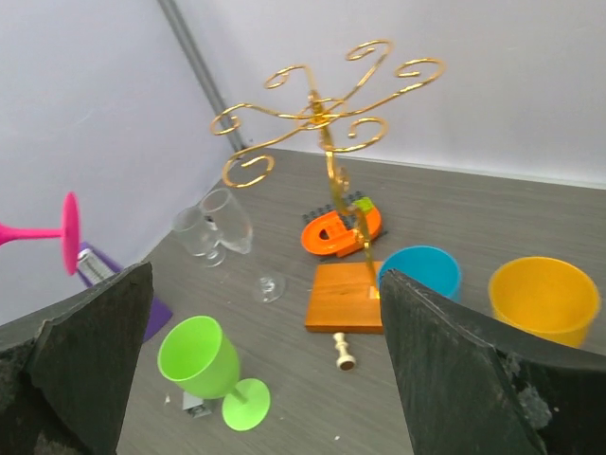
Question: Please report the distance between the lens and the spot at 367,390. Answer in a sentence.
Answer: The camera is separated from the spot at 367,390 by 54.3 centimeters.

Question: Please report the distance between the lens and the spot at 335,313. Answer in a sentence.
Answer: The camera is separated from the spot at 335,313 by 61.4 centimeters.

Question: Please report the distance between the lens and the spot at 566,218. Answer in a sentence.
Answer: The camera is separated from the spot at 566,218 by 63.2 centimeters.

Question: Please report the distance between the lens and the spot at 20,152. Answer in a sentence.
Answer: The camera is separated from the spot at 20,152 by 72.4 centimeters.

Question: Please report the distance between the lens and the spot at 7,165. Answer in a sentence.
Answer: The camera is separated from the spot at 7,165 by 71.1 centimeters.

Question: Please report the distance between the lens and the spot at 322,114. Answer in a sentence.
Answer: The camera is separated from the spot at 322,114 by 42.5 centimeters.

